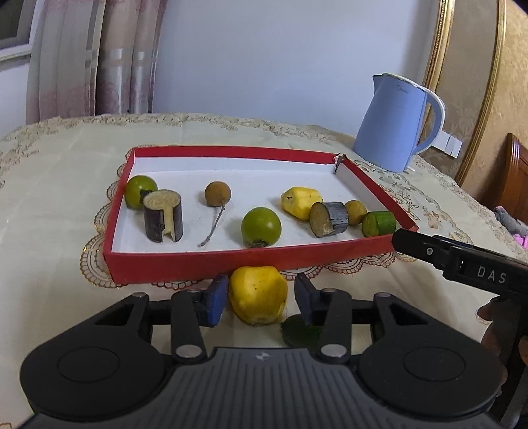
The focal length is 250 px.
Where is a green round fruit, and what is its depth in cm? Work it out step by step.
Location: (261, 228)
Edges: (241, 227), (281, 227)
Span in the image = 281 − 241 = 40 px
Actual span ≈ 3.4 cm
Distance from the camera = focal length × actual span / span in the image = 250 × 3.4 / 40 = 21.2 cm
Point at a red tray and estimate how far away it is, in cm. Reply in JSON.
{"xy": [257, 175], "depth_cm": 33.2}
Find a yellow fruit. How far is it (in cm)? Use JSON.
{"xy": [257, 289], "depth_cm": 15.5}
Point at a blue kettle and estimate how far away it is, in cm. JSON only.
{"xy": [387, 137], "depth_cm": 50.2}
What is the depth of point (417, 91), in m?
0.43
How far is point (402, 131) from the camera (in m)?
0.49
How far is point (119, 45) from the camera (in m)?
0.58
